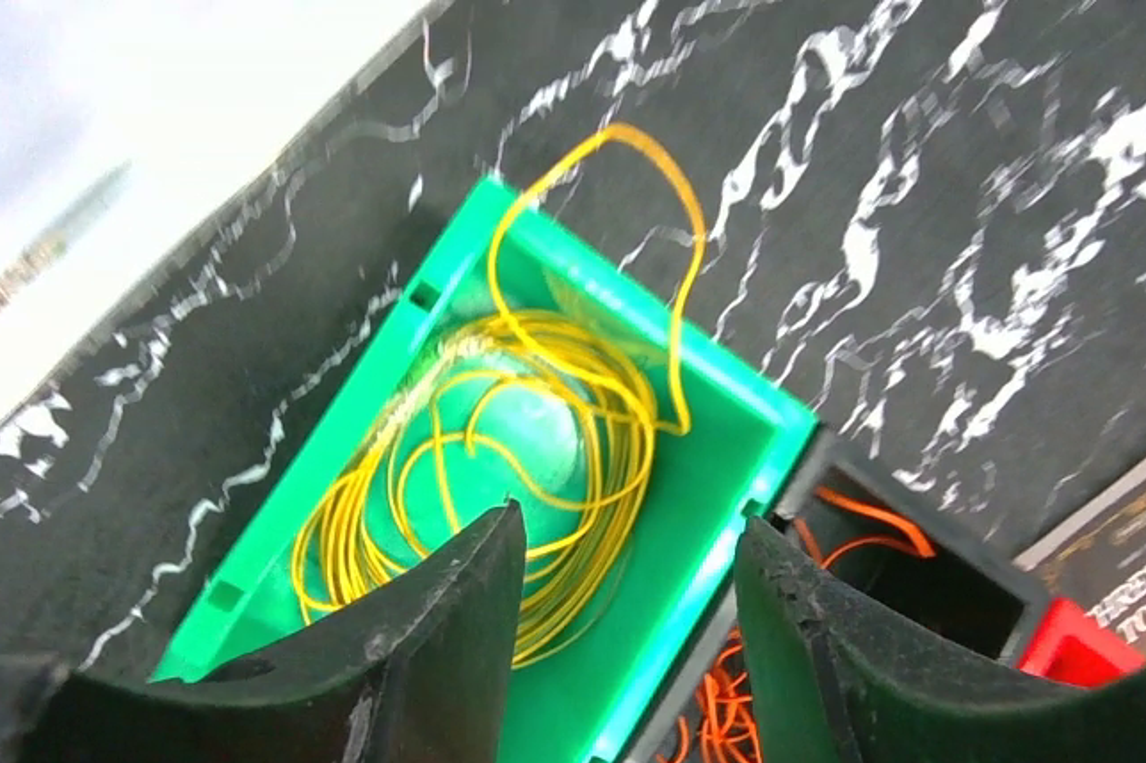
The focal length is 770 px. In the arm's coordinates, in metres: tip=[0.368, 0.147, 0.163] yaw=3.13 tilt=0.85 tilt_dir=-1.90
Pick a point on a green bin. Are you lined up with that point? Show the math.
Green bin: pixel (748, 466)
Spot straight below the gripper: (501, 452)
Offset right in the picture ≈ 0.062 m
Offset up in the picture ≈ 0.002 m
Picture right, in the arm's axes = (cos(yaw), sin(yaw)) = (cos(3.13), sin(3.13)) = (-1.000, 0.012)
Picture up, in the arm's axes = (-sin(yaw), cos(yaw)) = (-0.012, -1.000)
Move = offset right × picture right + offset up × picture up = 0.062 × (-1.000, 0.012) + 0.002 × (-0.012, -1.000) = (-0.062, -0.001) m
Goal = tip + move = (0.368, 0.147) + (-0.062, -0.001) = (0.306, 0.146) m
Distance to move = √((-0.062)² + (-0.001)²) = 0.062 m
Lined up (within 0.02 m)? 0.062 ≥ 0.02, so no
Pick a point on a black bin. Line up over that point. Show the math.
Black bin: pixel (949, 596)
Spot straight below the gripper: (501, 452)
Offset right in the picture ≈ 0.165 m
Offset up in the picture ≈ -0.057 m
Picture right, in the arm's axes = (cos(yaw), sin(yaw)) = (cos(3.13), sin(3.13)) = (-1.000, 0.012)
Picture up, in the arm's axes = (-sin(yaw), cos(yaw)) = (-0.012, -1.000)
Move = offset right × picture right + offset up × picture up = 0.165 × (-1.000, 0.012) + (-0.057) × (-0.012, -1.000) = (-0.164, 0.059) m
Goal = tip + move = (0.368, 0.147) + (-0.164, 0.059) = (0.204, 0.206) m
Distance to move = √((-0.164)² + 0.059²) = 0.174 m
Lined up before moving (within 0.02 m)? 0.174 ≥ 0.02, so no
